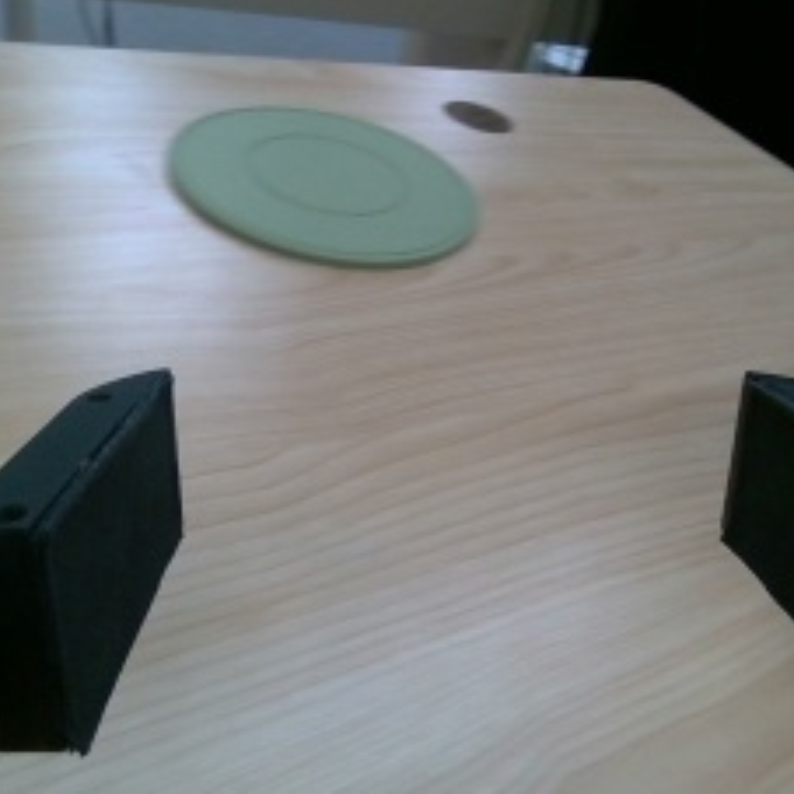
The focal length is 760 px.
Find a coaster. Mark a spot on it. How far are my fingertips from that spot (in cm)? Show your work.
Where the fingertips would meet: at (453, 425), depth ≈ 11.4 cm
Coaster: at (309, 180), depth ≈ 38.2 cm
Ahead = object depth − fingertip depth = 38.2 − 11.4 = 26.8 cm
Right of the fingertips ≈ -4.9 cm
Down from the fingertips ≈ -10.5 cm
Straight-line distance = √(ahead² + right² + down²) = √(26.8² + (-4.9)² + (-10.5)²) = 29.2 cm
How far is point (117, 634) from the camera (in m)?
0.078
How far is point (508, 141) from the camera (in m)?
0.492
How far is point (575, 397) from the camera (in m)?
0.305
